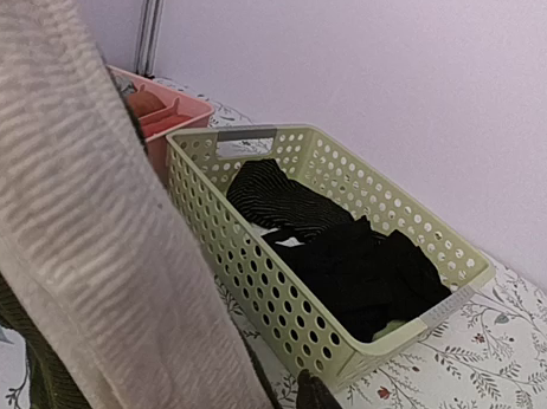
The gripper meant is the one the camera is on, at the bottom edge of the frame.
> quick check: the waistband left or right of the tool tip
Left.
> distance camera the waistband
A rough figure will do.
49 millimeters.
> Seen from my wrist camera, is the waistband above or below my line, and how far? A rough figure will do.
Up by 64 millimeters.
